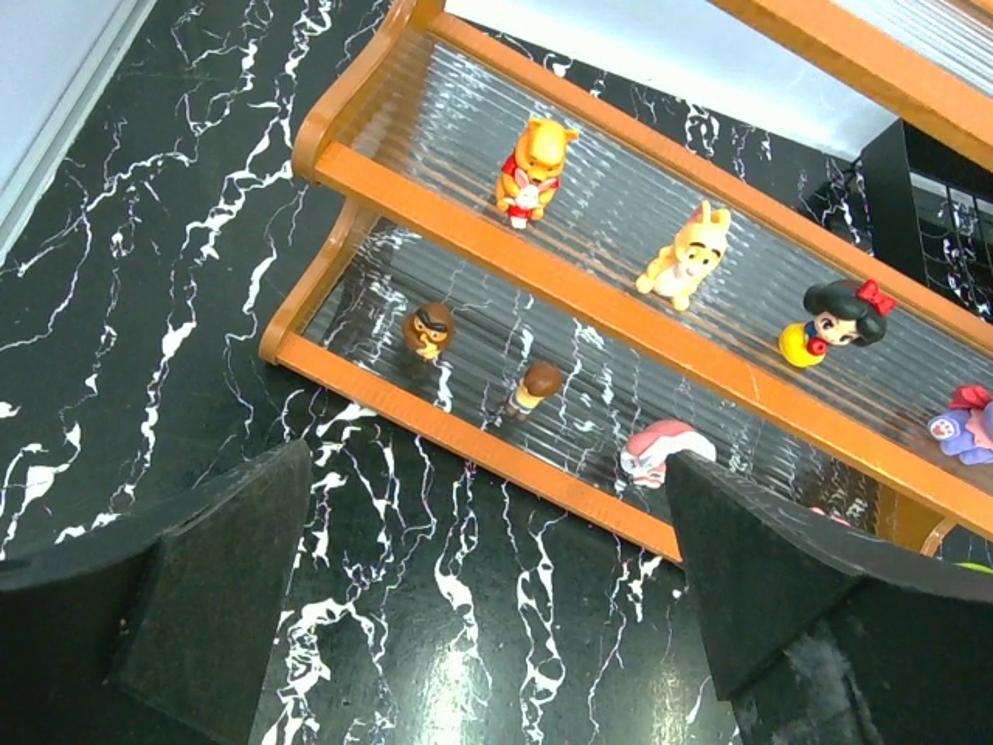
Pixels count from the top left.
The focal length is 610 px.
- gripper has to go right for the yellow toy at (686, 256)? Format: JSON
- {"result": true}
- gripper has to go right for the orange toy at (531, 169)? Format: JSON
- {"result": true}
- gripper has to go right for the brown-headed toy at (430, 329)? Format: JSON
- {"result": false}
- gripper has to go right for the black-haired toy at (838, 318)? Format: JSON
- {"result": true}
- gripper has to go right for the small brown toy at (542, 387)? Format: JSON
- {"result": true}
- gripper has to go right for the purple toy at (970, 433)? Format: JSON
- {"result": true}
